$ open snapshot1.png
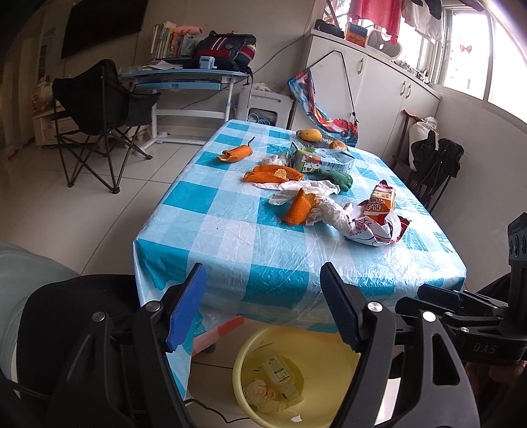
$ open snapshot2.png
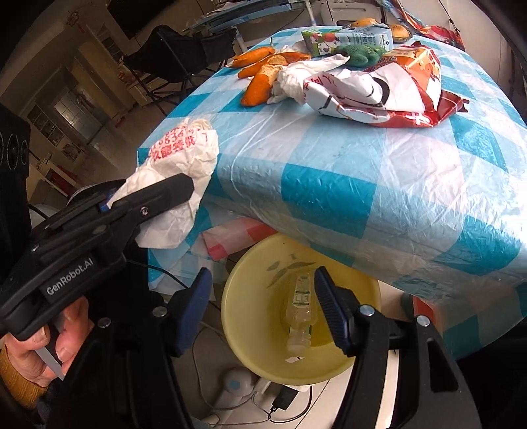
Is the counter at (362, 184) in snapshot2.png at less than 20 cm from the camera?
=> yes
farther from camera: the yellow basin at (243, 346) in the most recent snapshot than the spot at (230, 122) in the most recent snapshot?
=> yes
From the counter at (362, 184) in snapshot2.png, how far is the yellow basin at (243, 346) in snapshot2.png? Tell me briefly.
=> Straight line: 26.1 cm.
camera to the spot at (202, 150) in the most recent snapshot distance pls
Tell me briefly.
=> Depth: 11.8 cm.
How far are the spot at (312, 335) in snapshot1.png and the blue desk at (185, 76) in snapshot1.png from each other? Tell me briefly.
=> Approximately 135.5 cm.
